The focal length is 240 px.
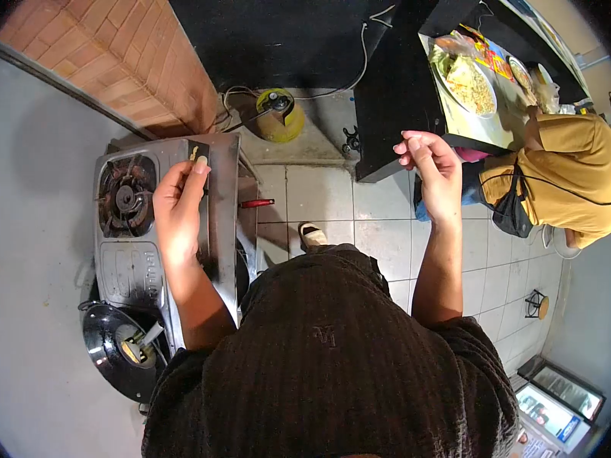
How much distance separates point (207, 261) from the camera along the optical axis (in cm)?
60.0

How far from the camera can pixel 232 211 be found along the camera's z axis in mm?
648

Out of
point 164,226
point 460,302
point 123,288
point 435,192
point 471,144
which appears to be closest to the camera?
point 164,226

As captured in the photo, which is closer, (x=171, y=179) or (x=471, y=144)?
(x=171, y=179)

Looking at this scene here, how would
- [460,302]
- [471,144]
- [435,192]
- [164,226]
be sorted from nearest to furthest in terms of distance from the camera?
[164,226]
[435,192]
[460,302]
[471,144]

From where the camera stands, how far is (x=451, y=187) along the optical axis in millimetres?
249

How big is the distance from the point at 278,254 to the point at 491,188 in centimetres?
119.2

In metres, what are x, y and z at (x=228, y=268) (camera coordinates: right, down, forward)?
(-0.219, 0.111, 0.635)

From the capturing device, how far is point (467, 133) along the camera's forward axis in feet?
1.75

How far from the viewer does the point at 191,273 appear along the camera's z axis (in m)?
0.27

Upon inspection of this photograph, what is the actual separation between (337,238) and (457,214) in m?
1.19

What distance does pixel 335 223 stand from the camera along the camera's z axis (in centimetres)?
145.5

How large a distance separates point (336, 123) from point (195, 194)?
1.30 m

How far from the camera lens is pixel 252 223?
127.5 centimetres

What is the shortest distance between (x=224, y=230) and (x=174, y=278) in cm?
40.4

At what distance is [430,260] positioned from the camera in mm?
324

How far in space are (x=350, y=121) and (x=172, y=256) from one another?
137.6cm

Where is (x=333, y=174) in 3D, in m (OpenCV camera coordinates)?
(0.177, -0.339, 1.427)

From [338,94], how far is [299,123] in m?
0.40

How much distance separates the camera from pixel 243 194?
127.3cm

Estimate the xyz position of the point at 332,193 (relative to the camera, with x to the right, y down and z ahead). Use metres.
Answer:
(0.166, -0.221, 1.428)

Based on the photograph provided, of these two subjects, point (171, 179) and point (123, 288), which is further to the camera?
point (123, 288)

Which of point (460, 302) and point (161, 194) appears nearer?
point (161, 194)
